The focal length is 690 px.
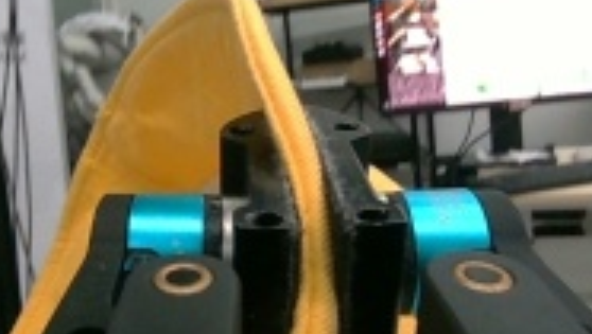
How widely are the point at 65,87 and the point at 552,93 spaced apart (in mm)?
1872

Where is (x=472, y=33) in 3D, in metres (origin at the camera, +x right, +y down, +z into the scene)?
(0.436, -0.338, 1.788)

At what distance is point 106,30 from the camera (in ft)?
10.088

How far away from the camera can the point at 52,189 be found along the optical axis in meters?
2.485

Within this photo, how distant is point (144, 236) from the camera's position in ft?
0.284

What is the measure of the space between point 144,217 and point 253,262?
15mm

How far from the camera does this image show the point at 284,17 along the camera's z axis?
11.746 feet

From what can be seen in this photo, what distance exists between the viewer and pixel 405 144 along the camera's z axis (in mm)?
3218

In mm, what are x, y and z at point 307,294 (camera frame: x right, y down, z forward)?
(1, 16, 88)

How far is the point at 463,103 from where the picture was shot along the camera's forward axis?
1830 millimetres

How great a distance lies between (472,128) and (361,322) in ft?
10.750

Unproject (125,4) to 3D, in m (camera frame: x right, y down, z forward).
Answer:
(-0.991, -0.940, 3.891)

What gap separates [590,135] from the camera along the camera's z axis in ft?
9.512

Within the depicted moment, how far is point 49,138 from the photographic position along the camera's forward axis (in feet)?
8.146

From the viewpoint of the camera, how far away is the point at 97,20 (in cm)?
303.7
